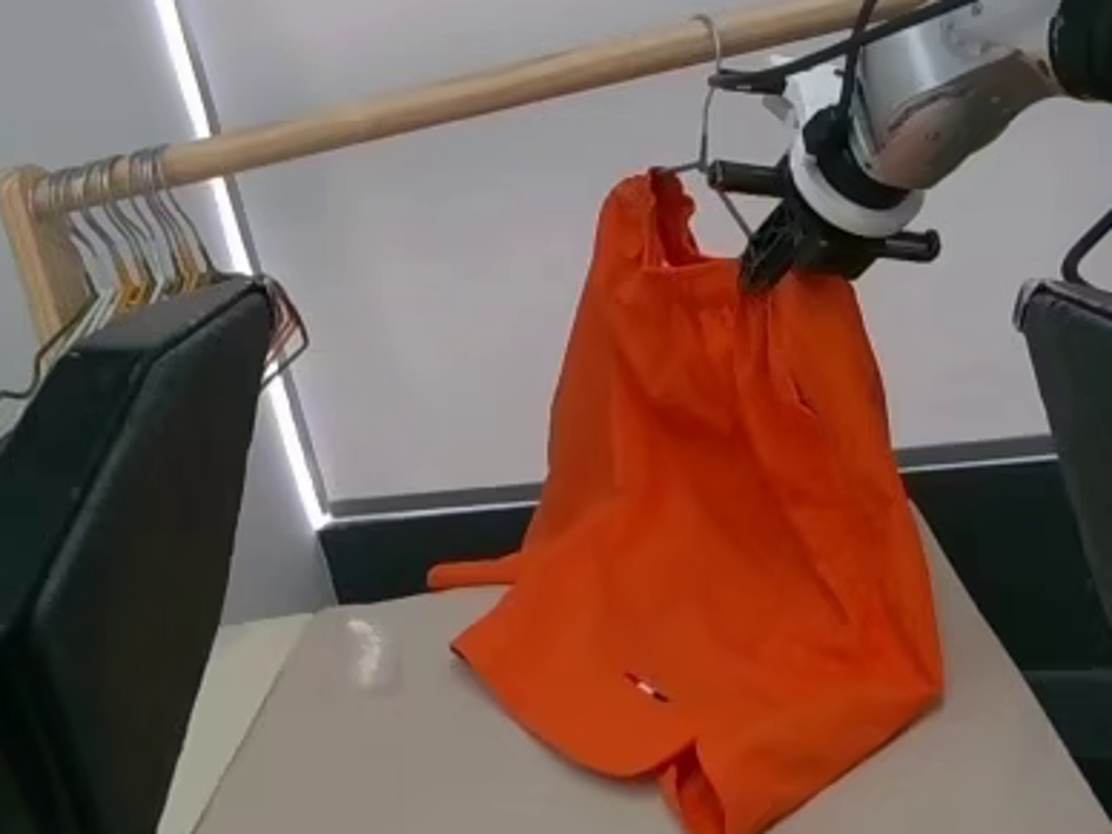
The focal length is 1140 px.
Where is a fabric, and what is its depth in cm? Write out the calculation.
Pixel: (709, 629)
Edges: (579, 762), (857, 310)
Span in the image = sqrt((857 - 579)^2 + (762 - 310)^2) = 531 px
Real span ≈ 25.7 cm
Distance = focal length * real span / span in the image = 1140 * 25.7 / 531 = 55.2 cm
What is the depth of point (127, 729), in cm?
7.2
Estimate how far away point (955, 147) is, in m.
0.48
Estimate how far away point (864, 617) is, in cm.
55.6
